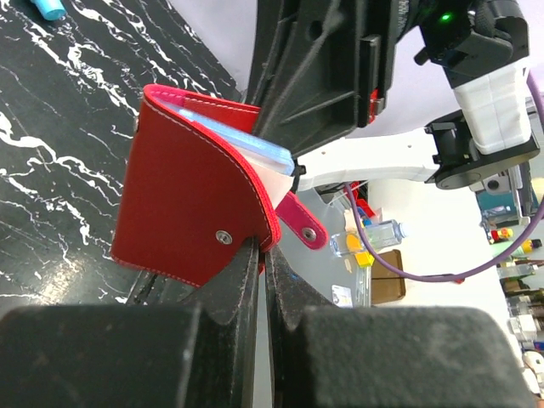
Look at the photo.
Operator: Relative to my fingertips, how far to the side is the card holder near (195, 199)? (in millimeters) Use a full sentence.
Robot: Compared with the fingertips, the card holder near (195, 199) sits off to the side by 28 millimeters to the left.
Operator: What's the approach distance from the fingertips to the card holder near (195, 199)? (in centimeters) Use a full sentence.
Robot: Moving straight along its axis, the tool tip reaches the level of the card holder near (195, 199) after 1.1 centimeters.
